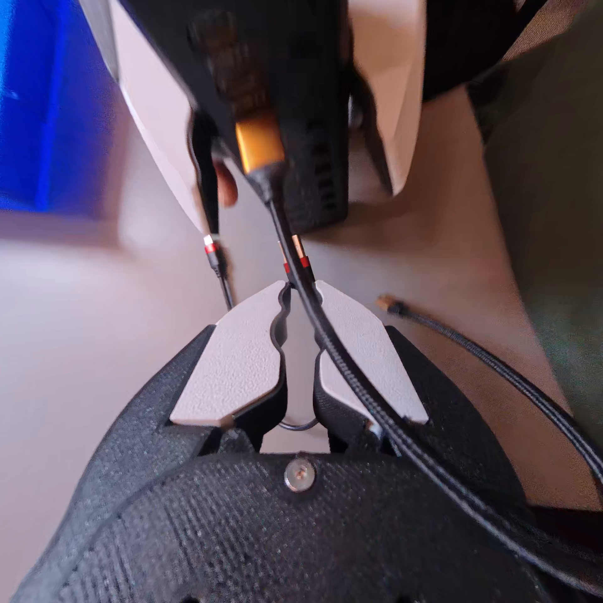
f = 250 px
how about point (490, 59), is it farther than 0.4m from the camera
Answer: No.
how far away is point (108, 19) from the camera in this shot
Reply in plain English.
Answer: The distance from the camera to point (108, 19) is 0.080m.
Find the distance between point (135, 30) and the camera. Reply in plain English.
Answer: Along the camera's viewing axis, point (135, 30) is 0.080m out.
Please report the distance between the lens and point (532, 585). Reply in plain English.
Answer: From the viewpoint of this photo, point (532, 585) is 0.039m away.
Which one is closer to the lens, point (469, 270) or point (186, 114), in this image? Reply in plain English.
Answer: Looking at point (469, 270) and point (186, 114), the camera sits closer to point (186, 114).
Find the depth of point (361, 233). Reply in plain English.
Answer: Point (361, 233) has a depth from the camera of 0.200m.
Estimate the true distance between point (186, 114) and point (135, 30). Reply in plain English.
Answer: From point (186, 114) to point (135, 30) it is 0.027m.
